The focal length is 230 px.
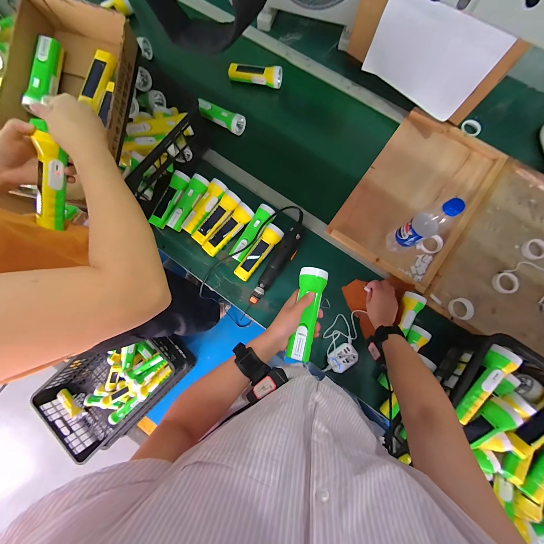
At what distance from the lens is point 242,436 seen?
0.240 m

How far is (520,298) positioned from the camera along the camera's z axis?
0.626 meters

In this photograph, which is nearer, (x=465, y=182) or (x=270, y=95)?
(x=465, y=182)

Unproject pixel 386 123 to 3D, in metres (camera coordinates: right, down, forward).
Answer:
(0.356, -0.458, 0.725)

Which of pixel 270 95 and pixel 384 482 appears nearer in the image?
pixel 384 482

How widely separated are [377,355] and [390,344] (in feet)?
0.232

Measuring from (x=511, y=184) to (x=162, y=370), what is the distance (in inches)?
58.64

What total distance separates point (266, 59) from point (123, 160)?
57.0 centimetres

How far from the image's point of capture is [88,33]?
0.521 metres

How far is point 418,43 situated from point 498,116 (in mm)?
359

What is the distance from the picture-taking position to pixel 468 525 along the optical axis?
19.7 centimetres

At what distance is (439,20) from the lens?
1.820ft

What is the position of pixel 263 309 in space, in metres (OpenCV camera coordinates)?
(-0.023, 0.104, 0.645)

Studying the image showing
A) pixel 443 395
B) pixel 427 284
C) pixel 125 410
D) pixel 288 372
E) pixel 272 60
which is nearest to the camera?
pixel 443 395

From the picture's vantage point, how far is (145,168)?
1.970 ft

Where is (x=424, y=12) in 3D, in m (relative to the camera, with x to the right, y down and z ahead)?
(0.365, -0.622, 0.560)

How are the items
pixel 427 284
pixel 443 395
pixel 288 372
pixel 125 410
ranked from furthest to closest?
pixel 125 410
pixel 427 284
pixel 288 372
pixel 443 395

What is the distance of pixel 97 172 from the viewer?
28.9 centimetres

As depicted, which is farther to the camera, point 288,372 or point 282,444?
point 288,372

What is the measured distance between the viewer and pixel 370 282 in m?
0.612

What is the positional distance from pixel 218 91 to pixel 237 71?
0.293 ft

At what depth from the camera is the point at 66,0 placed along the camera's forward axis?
48.4 cm

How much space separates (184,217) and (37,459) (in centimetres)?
233.5
